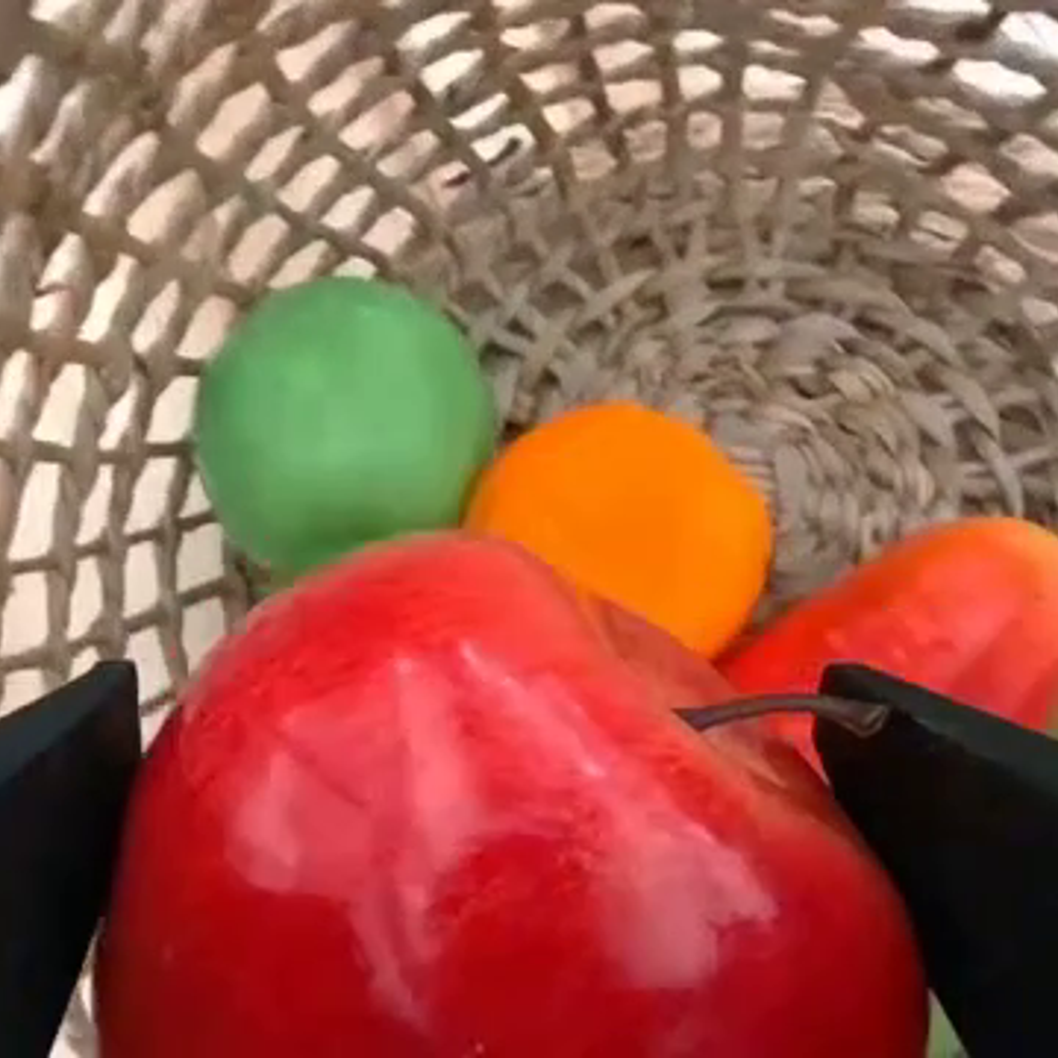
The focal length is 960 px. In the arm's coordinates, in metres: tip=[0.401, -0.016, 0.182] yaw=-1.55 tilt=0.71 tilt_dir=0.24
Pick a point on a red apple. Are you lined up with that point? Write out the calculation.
Red apple: at (486, 839)
Spot straight below the gripper: (496, 696)
Gap right in the picture ≈ 0.002 m
Gap up in the picture ≈ -0.016 m
Picture right, in the arm's axes = (cos(yaw), sin(yaw)) = (cos(-1.55), sin(-1.55)) = (0.021, -1.000)
Picture up, in the arm's axes = (-sin(yaw), cos(yaw)) = (1.000, 0.021)
Move = gap right · picture right + gap up · picture up = 0.002 · (0.021, -1.000) + (-0.016) · (1.000, 0.021) = (-0.016, -0.002) m
Goal = tip + move = (0.401, -0.016) + (-0.016, -0.002) = (0.385, -0.018) m
Distance to move = √((-0.016)² + (-0.002)²) = 0.016 m
Lined up (within 0.02 m)? 0.016 < 0.02, so yes
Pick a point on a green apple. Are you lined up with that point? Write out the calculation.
Green apple: at (342, 418)
Spot straight below the gripper: (496, 696)
Gap right in the picture ≈ -0.043 m
Gap up in the picture ≈ 0.082 m
Picture right, in the arm's axes = (cos(yaw), sin(yaw)) = (cos(-1.55), sin(-1.55)) = (0.021, -1.000)
Picture up, in the arm's axes = (-sin(yaw), cos(yaw)) = (1.000, 0.021)
Move = gap right · picture right + gap up · picture up = -0.043 · (0.021, -1.000) + 0.082 · (1.000, 0.021) = (0.081, 0.045) m
Goal = tip + move = (0.401, -0.016) + (0.081, 0.045) = (0.482, 0.029) m
Distance to move = √(0.081² + 0.045²) = 0.093 m
Lined up (within 0.02 m)? 0.093 ≥ 0.02, so no
